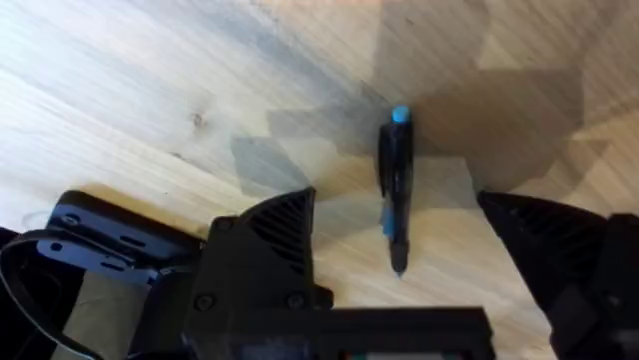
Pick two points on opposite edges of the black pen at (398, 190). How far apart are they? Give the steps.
Real size ≈ 1.6 cm
Endpoints: (380, 190), (411, 190)
Size in the image = 411 − 380 = 31 px
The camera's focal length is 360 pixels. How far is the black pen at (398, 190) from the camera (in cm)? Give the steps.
Depth = focal length × real size / size in the image = 360 × 1.6 / 31 = 18.6 cm
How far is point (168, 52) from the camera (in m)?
0.145
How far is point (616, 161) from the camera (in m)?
0.181
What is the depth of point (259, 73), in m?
0.151
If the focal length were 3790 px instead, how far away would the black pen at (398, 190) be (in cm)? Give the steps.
Depth = focal length × real size / size in the image = 3790 × 1.6 / 31 = 195.6 cm
